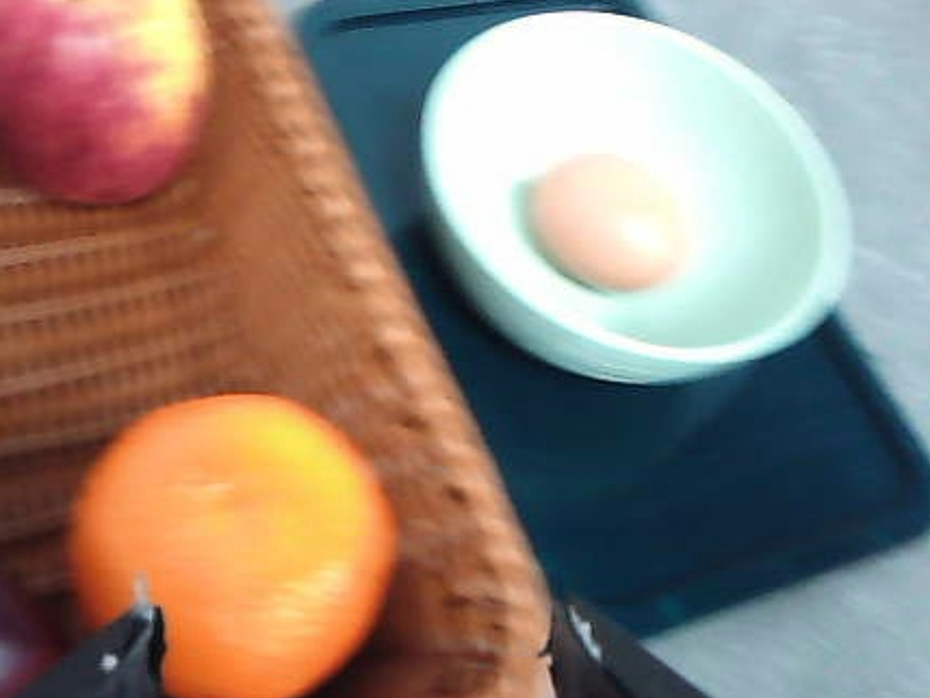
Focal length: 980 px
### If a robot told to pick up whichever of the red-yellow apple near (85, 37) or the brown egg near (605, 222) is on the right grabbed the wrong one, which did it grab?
The red-yellow apple.

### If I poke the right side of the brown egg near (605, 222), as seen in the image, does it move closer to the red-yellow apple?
Yes.

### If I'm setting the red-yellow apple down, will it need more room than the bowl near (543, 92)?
No.

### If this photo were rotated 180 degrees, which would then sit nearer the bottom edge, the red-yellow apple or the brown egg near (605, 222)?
The red-yellow apple.

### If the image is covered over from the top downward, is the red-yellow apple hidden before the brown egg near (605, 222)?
Yes.

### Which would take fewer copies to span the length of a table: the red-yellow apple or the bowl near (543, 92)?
The bowl.

